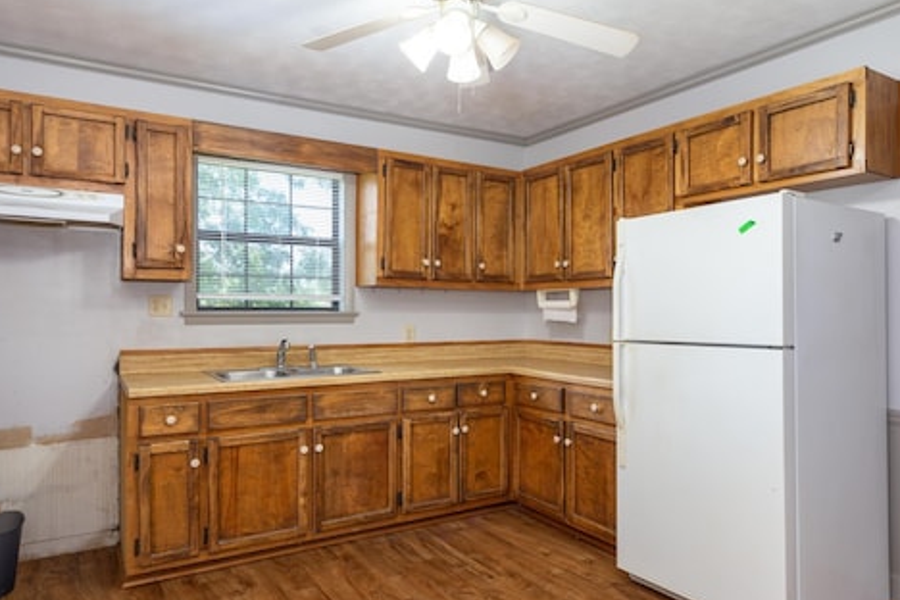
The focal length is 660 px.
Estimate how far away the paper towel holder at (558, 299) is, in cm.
438.7
